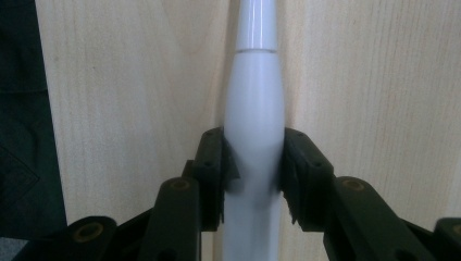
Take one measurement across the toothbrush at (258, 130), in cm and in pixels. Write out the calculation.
Actual span ~ 2.1 cm
Edge pixels: (224, 130), (283, 130)
Span in pixels = 283 - 224 = 59 px
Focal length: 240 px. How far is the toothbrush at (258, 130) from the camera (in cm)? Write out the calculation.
Distance = focal length * actual span / span in pixels = 240 * 2.1 / 59 = 8.5 cm
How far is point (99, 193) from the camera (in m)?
0.11
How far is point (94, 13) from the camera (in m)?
0.09
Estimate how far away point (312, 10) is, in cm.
9.4
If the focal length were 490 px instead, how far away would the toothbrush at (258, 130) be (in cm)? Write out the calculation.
Distance = focal length * actual span / span in pixels = 490 * 2.1 / 59 = 17.4 cm
